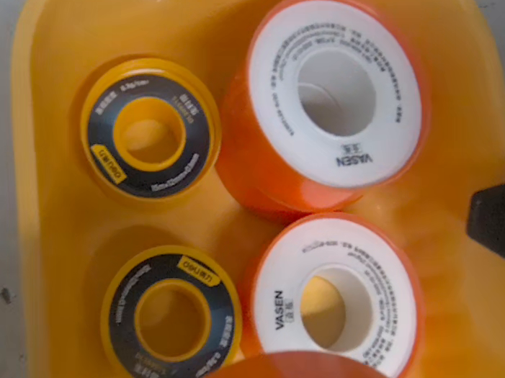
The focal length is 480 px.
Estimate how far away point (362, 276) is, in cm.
18.1
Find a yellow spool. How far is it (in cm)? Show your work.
Location: (148, 116)
Edge pixels: (136, 59), (164, 201)
Span in the image = sqrt((164 - 136)^2 + (201 - 59)^2) = 145 px
Actual span: about 5.4 cm
Distance = focal length * actual span / span in the image = 480 * 5.4 / 145 = 17.9 cm
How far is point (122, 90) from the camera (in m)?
0.188
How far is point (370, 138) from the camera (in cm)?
17.2
